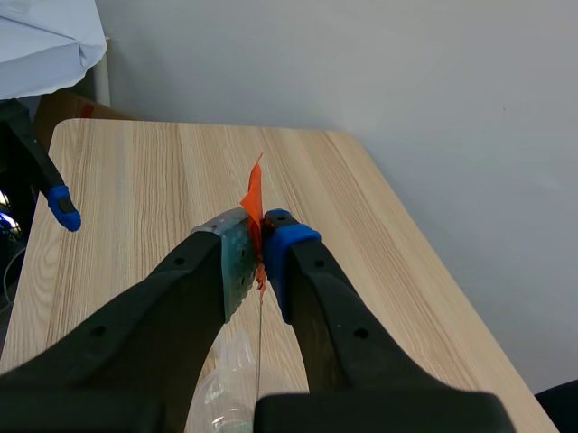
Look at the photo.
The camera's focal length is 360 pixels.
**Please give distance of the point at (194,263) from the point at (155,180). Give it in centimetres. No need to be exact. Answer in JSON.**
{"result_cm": 52}

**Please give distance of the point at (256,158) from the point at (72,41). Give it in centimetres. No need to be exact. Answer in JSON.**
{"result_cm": 44}

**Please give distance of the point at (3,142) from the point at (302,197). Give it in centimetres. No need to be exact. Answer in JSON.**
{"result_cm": 45}

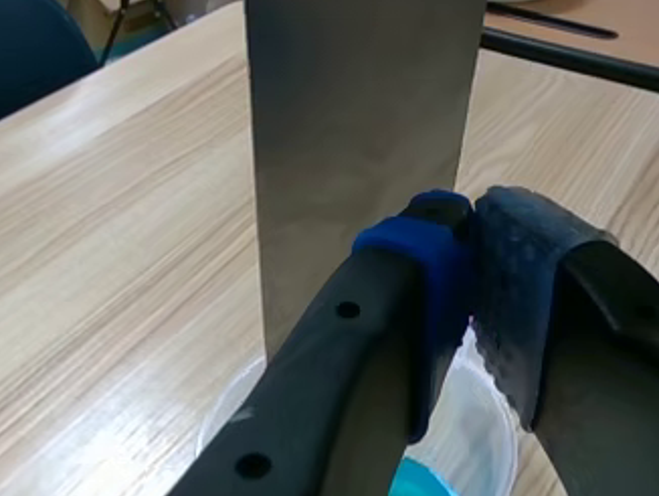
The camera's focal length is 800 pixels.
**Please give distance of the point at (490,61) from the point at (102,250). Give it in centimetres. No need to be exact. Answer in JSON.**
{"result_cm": 33}

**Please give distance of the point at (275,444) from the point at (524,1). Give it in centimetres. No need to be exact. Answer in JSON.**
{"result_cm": 67}

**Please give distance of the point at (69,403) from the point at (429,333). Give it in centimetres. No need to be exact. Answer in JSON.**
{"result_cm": 30}

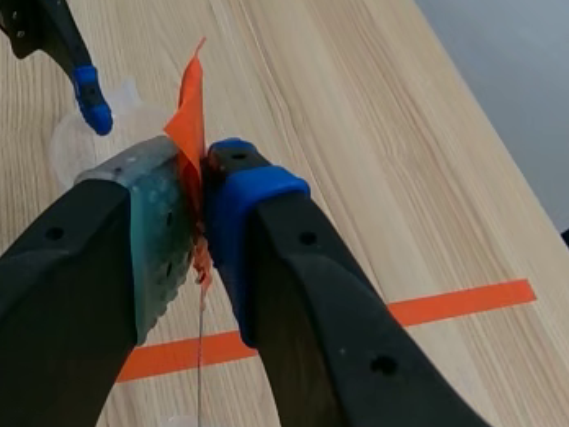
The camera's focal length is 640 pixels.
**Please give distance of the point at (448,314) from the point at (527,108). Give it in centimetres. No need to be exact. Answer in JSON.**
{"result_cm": 66}

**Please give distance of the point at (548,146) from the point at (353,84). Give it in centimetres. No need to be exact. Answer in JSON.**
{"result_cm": 61}

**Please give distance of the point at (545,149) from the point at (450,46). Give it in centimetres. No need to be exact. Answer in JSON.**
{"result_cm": 26}

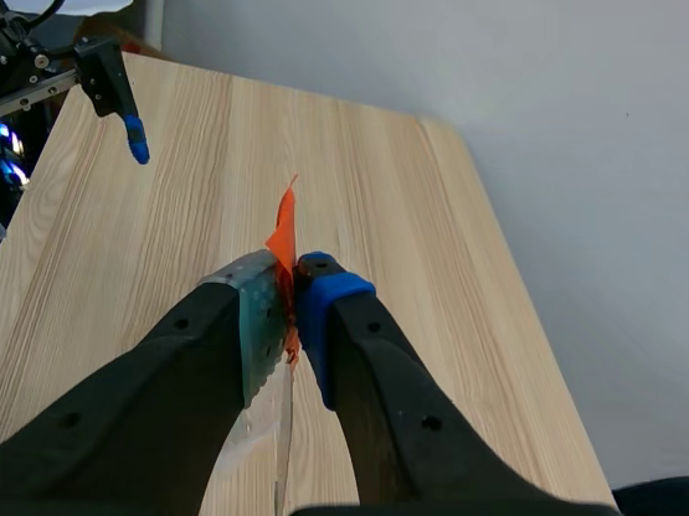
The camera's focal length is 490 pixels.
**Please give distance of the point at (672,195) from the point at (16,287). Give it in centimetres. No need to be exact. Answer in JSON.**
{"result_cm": 86}

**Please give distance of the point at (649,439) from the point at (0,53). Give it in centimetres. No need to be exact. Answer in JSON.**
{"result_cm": 123}

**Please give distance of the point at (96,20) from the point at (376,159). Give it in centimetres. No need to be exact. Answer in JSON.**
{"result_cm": 74}

